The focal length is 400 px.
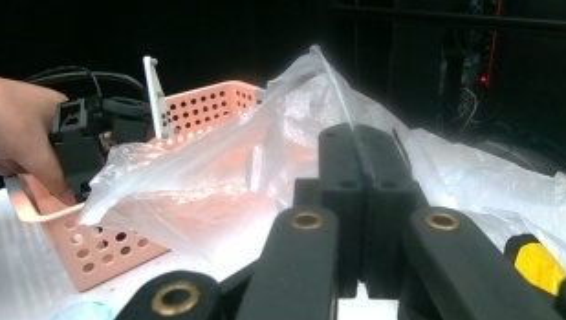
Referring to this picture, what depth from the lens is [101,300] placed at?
33.7cm

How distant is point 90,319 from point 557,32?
1.041m

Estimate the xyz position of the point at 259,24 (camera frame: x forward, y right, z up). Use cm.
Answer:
(152.8, -8.9, 52.2)

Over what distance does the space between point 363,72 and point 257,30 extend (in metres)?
0.441

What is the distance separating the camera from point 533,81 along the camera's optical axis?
166.9 centimetres

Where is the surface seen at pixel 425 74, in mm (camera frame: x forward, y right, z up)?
(1593, 593, 357)

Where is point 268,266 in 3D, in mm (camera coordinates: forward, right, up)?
(63, -2, -16)

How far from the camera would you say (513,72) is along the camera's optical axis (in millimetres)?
1763

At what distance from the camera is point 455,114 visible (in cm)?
185.1

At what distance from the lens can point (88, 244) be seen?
0.334 metres

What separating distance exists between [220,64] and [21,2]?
0.597m

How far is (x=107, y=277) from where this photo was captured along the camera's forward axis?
354 millimetres

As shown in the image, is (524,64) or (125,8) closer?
(125,8)

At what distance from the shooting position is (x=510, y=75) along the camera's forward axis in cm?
178.9

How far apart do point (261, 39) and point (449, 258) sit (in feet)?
5.164

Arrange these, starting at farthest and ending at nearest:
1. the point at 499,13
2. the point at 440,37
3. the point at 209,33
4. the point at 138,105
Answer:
the point at 499,13 > the point at 440,37 > the point at 209,33 > the point at 138,105

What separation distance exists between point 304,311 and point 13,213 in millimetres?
520

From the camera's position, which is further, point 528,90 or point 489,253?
point 528,90

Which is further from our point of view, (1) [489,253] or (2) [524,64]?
(2) [524,64]

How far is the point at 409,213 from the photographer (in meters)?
0.079

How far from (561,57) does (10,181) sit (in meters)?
1.866

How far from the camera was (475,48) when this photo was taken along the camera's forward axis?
72.38 inches

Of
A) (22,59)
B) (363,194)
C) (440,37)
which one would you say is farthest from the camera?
(440,37)
